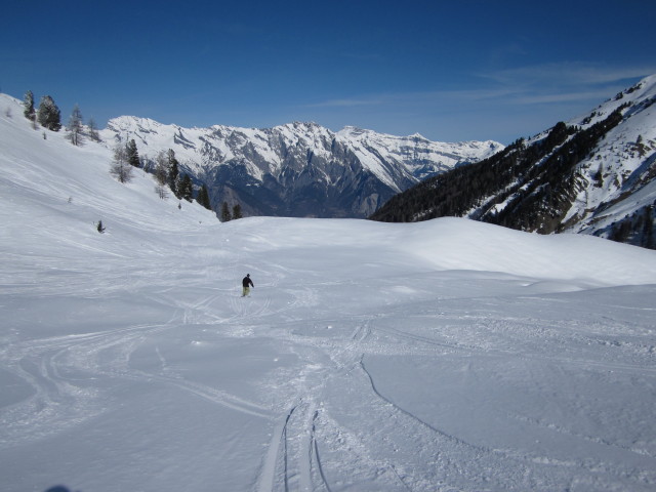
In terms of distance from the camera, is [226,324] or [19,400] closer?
[19,400]

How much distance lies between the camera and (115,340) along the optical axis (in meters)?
12.4

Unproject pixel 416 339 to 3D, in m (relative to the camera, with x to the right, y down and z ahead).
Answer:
(3.14, 3.32, 12.55)

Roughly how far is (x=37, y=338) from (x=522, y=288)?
2519 cm

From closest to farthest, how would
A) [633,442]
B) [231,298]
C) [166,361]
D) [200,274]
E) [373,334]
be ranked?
[633,442] < [166,361] < [373,334] < [231,298] < [200,274]

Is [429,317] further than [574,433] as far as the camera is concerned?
Yes

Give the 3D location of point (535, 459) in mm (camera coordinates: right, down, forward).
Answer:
(3424, 3526, 5855)

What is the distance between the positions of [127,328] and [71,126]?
77.1m

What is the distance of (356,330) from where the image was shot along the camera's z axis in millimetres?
14016

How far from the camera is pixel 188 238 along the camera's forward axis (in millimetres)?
37969

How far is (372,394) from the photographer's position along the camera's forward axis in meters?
8.42

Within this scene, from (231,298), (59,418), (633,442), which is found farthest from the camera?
(231,298)

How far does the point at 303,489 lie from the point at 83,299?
15934 millimetres

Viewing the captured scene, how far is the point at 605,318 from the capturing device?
48.2 ft

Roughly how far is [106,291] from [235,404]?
1446 centimetres

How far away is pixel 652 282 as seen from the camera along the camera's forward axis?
1280 inches

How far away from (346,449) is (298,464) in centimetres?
92

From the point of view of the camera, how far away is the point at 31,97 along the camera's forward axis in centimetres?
7194

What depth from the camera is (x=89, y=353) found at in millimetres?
11195

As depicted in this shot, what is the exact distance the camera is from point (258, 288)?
2234 cm

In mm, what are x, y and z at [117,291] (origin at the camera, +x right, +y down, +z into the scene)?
(-11304, 2448, 19047)

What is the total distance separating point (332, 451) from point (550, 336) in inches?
385

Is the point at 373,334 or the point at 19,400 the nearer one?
the point at 19,400
